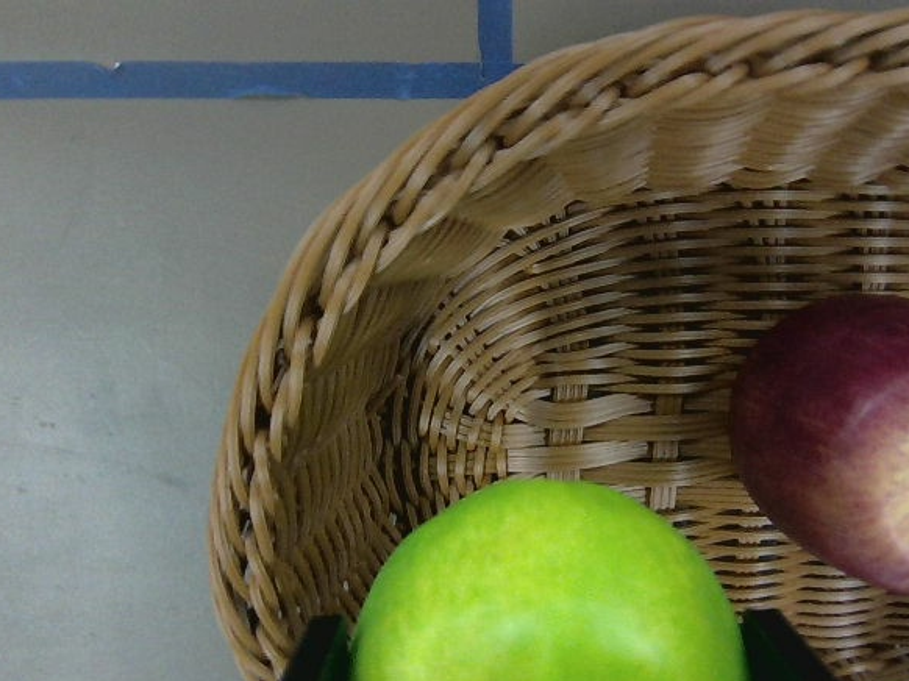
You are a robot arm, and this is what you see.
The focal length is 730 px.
how do i move the hand so it points straight at the green apple located at (530, 578), left/right and up/down
4 mm left; 25 mm up

